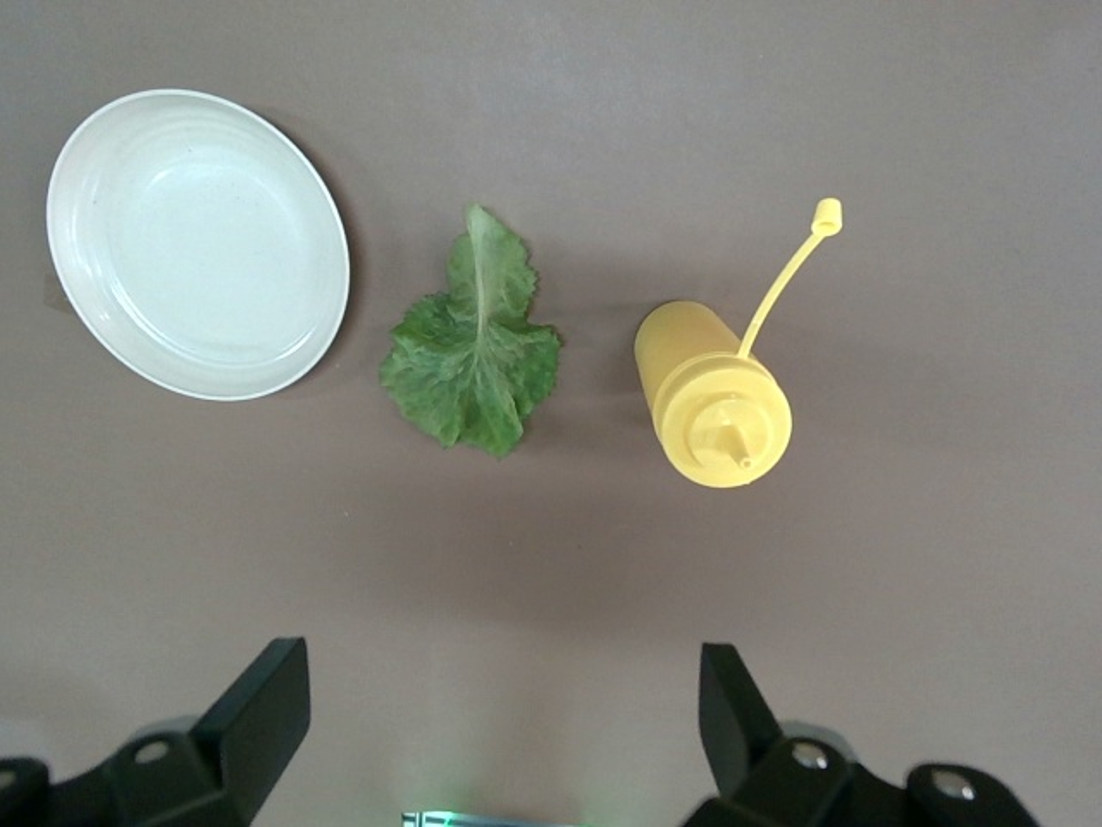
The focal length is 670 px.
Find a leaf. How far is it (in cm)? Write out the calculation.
Position in the image: (469, 369)
Opposite edges: (427, 431), (530, 267)
Size in the image = sqrt((530 - 427)^2 + (431 - 267)^2) = 194 px
Real size: about 14.0 cm
Depth = focal length * real size / size in the image = 670 * 14.0 / 194 = 48.4 cm
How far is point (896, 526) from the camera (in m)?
0.51
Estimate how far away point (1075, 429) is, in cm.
47.8
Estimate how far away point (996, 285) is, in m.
0.45
